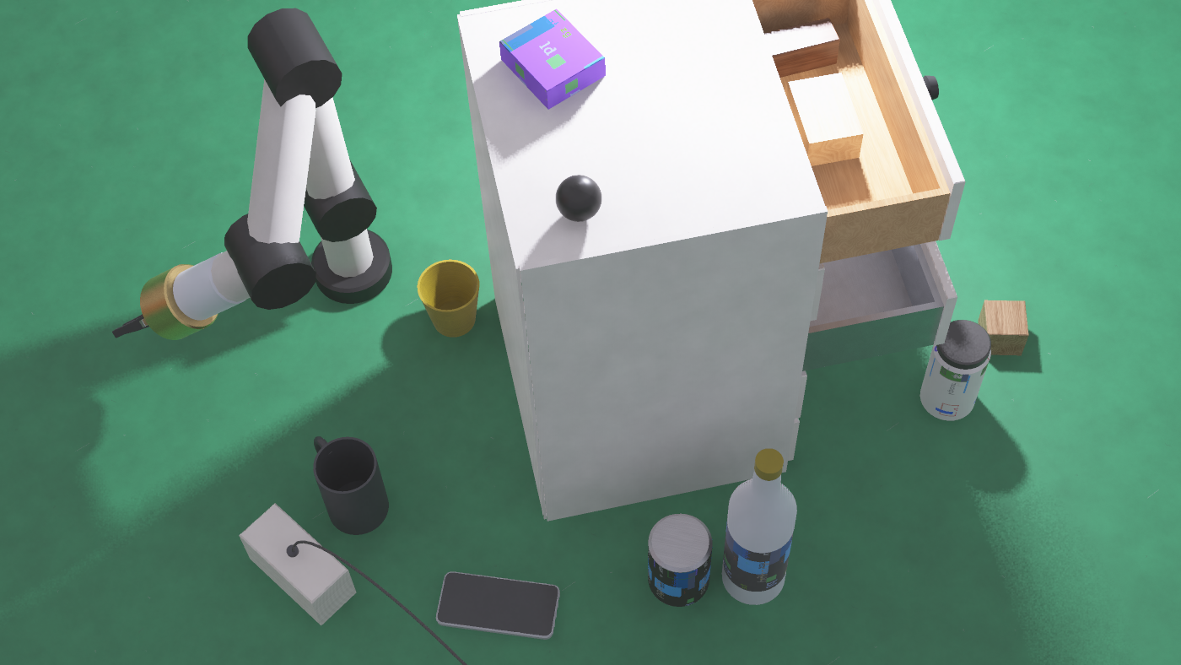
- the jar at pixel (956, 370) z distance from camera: 206 cm
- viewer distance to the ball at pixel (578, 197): 163 cm
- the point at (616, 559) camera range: 208 cm
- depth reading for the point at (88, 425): 220 cm
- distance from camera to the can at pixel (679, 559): 196 cm
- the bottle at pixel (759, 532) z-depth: 188 cm
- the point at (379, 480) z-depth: 205 cm
